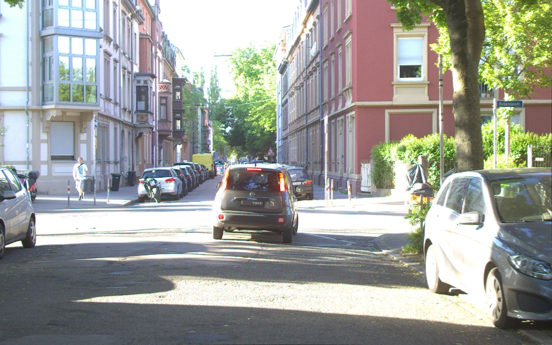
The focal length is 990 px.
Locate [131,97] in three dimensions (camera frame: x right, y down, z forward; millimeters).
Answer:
(-8596, -4282, 59536)

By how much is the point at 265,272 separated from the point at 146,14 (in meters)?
52.9

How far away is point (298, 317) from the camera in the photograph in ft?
32.5

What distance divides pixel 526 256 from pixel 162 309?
3717 mm

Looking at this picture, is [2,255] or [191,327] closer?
[191,327]

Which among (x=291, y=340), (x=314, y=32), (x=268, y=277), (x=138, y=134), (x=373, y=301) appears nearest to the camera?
(x=291, y=340)

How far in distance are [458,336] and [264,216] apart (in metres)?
9.93

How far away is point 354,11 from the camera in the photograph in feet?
153

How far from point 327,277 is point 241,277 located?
1281 millimetres

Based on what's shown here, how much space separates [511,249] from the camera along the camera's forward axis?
32.0 ft

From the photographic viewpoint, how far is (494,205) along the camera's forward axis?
10.6 meters

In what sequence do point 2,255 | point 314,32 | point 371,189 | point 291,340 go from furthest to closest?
point 314,32 → point 371,189 → point 2,255 → point 291,340

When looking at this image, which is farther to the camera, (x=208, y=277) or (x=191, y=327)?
(x=208, y=277)

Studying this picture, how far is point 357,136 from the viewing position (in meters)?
46.0

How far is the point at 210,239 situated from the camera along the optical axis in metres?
19.4

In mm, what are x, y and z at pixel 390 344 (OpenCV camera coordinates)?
(1022, 1531, 8669)

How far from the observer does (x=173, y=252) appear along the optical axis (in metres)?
16.7

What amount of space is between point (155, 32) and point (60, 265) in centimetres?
6226

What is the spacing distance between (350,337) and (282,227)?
33.3 feet

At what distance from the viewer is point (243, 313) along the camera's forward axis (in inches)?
395

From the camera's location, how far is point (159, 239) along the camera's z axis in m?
19.6

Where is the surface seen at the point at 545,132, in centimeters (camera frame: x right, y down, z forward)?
(1144, -151, 4157)

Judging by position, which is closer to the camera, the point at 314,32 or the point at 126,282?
the point at 126,282
